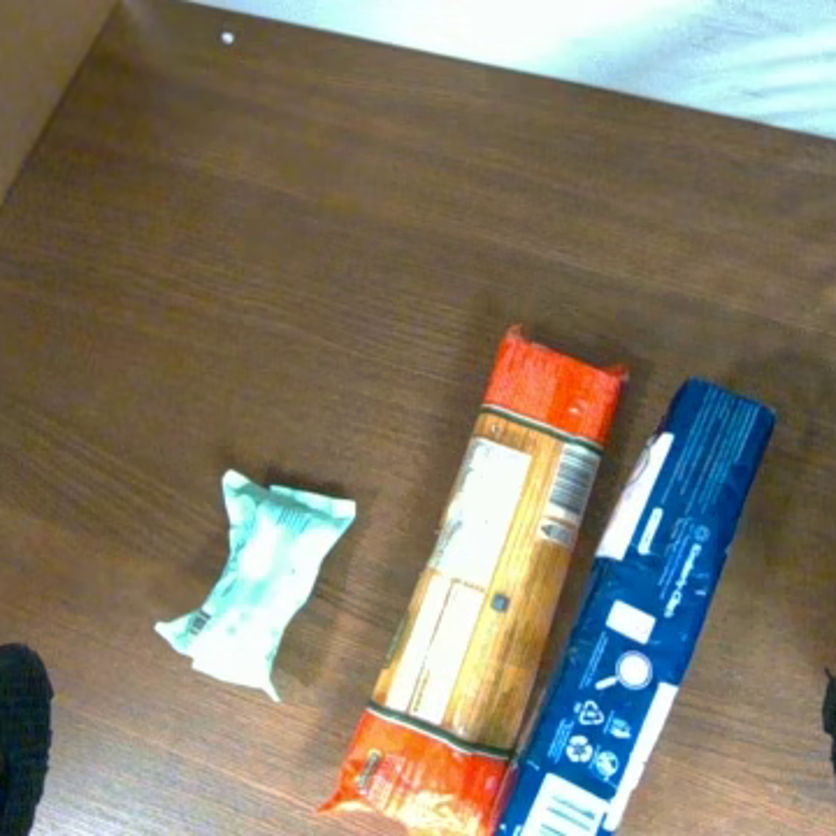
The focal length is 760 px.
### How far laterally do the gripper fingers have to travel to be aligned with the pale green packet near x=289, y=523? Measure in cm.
left 10.7

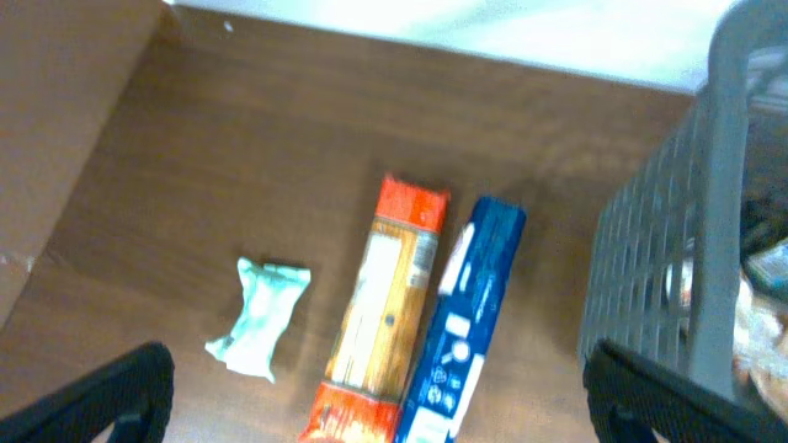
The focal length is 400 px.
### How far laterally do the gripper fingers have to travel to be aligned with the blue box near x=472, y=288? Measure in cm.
right 7.6

